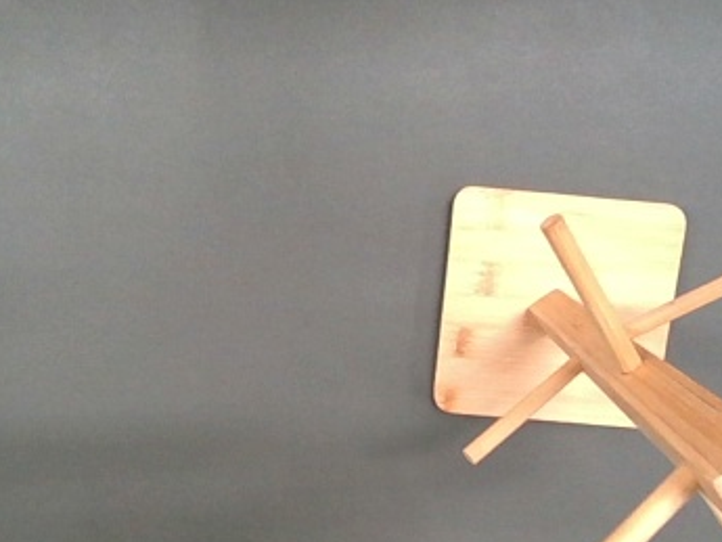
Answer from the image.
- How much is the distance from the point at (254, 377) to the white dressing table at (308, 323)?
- no white dressing table in view
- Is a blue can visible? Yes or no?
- no
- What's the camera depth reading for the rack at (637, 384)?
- about 340 mm
